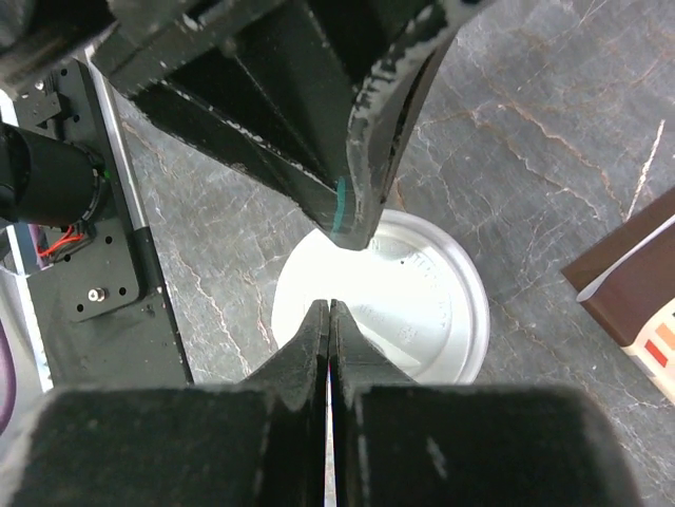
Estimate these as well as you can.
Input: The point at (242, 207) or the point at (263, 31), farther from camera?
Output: The point at (242, 207).
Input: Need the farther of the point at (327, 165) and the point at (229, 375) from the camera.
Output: The point at (229, 375).
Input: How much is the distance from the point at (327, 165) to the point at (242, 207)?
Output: 20.3 cm.
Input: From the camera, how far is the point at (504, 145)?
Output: 25.0 cm.
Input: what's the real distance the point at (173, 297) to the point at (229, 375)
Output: 7.1 cm.
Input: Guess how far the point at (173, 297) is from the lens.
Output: 30.2 cm.
